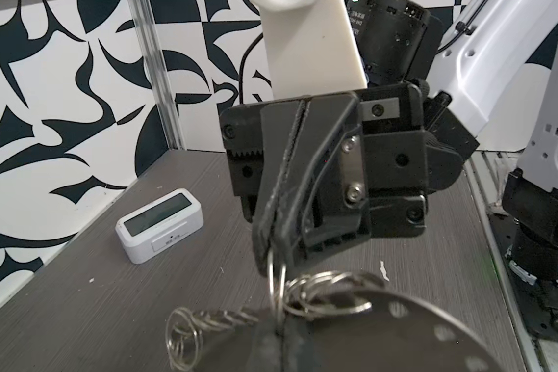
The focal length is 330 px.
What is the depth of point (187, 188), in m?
0.72
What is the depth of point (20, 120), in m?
0.56
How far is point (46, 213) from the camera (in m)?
0.60
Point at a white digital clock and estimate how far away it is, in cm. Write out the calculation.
Location: (150, 228)
Opposite edges: (150, 203), (171, 245)
Apparent span = √((171 − 150)² + (245 − 203)²) = 47 px
Physical span ≈ 8.2 cm
Distance from the camera = focal length × physical span / apparent span = 330 × 8.2 / 47 = 57.6 cm
